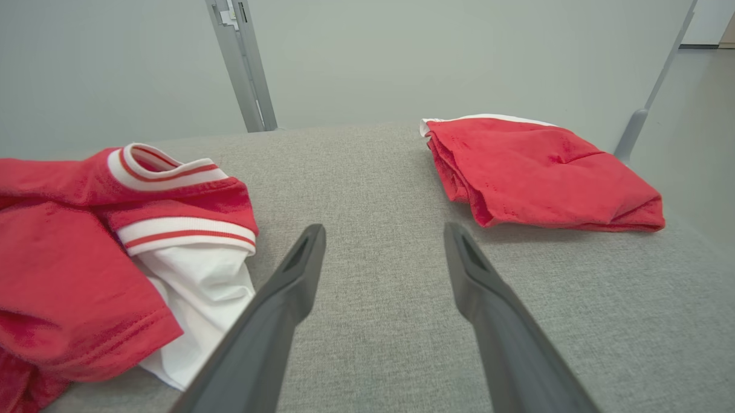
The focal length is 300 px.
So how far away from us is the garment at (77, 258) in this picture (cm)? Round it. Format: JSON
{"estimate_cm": 15}
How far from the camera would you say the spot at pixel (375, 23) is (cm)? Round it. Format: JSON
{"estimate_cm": 56}
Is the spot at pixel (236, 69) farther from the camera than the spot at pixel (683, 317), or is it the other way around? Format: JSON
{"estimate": "spot at pixel (236, 69)"}
